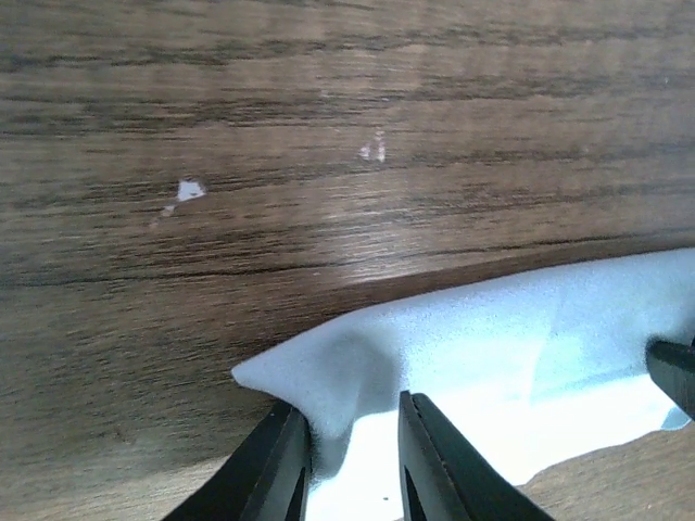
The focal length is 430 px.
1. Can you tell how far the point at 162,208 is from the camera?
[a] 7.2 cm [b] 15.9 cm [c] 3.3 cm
[a] 7.2 cm
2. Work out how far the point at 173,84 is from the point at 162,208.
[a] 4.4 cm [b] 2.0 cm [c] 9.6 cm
[b] 2.0 cm
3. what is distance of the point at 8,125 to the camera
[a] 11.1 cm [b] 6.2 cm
[b] 6.2 cm
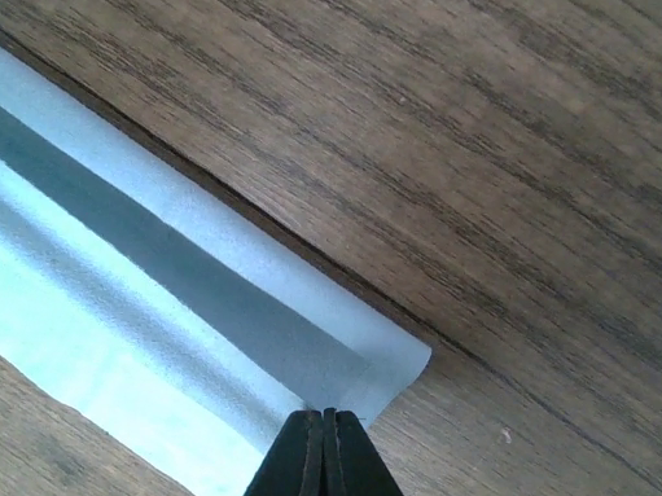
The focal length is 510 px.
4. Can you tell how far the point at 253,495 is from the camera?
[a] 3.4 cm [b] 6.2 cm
[b] 6.2 cm
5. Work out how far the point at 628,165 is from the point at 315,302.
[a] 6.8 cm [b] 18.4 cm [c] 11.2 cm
[a] 6.8 cm
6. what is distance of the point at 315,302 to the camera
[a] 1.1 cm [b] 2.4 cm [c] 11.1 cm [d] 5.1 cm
[c] 11.1 cm
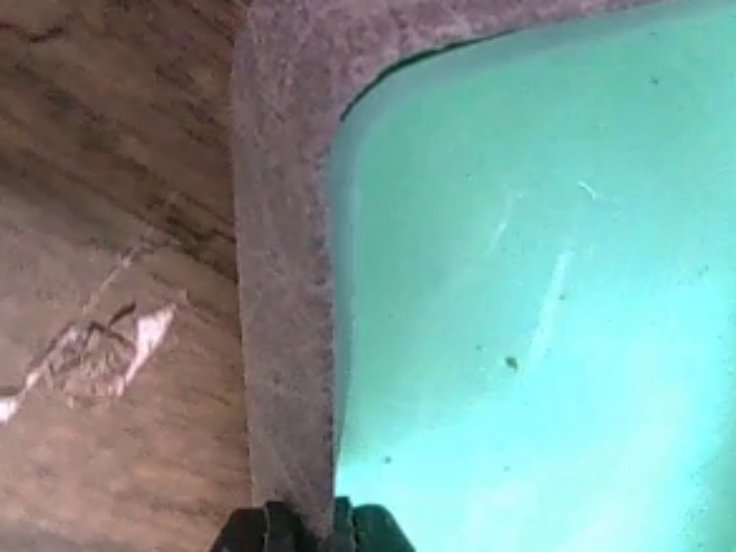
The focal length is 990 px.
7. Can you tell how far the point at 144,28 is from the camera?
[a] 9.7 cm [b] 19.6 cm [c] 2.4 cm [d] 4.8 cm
[a] 9.7 cm
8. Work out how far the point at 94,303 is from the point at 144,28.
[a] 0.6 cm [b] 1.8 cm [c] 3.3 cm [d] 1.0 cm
[c] 3.3 cm
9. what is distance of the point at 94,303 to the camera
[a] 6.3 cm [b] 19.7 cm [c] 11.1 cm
[c] 11.1 cm
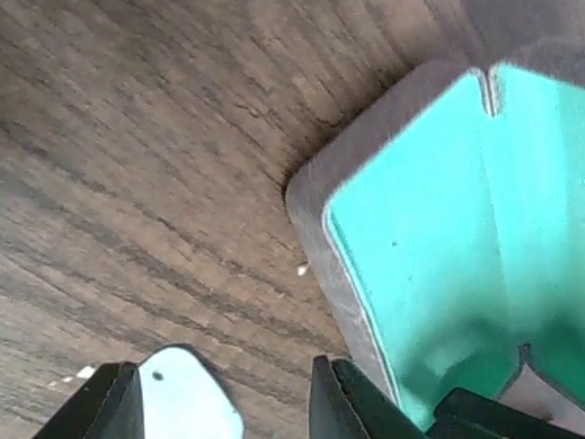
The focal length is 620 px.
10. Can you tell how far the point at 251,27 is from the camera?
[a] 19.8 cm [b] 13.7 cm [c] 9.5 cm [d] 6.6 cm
[b] 13.7 cm
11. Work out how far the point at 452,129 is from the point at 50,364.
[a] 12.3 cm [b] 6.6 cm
[a] 12.3 cm
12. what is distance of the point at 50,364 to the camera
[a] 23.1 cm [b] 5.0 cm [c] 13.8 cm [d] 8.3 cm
[c] 13.8 cm
